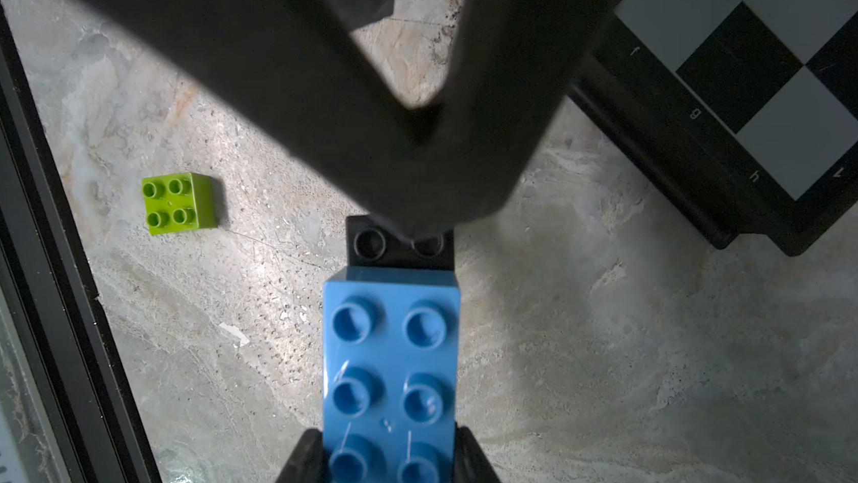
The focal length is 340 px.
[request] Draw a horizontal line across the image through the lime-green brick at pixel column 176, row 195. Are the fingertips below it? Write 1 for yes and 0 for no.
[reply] 1.
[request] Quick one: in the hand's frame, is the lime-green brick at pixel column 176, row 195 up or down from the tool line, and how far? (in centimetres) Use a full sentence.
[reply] The up/down offset of the lime-green brick at pixel column 176, row 195 from the tool axis, in the gripper frame, is 2.2 centimetres up.
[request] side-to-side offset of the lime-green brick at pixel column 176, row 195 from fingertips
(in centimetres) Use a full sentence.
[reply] With respect to the gripper tips, the lateral displacement of the lime-green brick at pixel column 176, row 195 is 12.6 centimetres left.
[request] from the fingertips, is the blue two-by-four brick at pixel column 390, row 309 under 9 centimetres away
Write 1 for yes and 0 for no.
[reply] 1
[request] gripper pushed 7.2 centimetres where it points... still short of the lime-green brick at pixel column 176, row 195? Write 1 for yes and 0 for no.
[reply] 1
